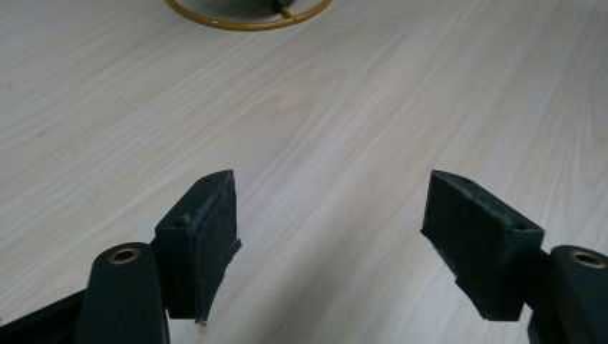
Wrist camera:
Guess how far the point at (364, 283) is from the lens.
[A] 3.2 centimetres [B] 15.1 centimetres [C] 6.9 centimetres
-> [B]
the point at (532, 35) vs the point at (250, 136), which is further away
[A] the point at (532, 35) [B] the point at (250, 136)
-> [A]
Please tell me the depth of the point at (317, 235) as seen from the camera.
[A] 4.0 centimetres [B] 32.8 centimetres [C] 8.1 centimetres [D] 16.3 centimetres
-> [D]
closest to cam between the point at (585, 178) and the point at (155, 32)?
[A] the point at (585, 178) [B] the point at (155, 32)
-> [A]
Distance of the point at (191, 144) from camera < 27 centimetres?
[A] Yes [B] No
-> [A]
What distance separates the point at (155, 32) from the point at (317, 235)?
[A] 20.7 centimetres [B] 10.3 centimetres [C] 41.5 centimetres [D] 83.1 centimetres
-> [A]
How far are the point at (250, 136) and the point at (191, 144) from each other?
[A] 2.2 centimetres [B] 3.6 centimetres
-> [B]
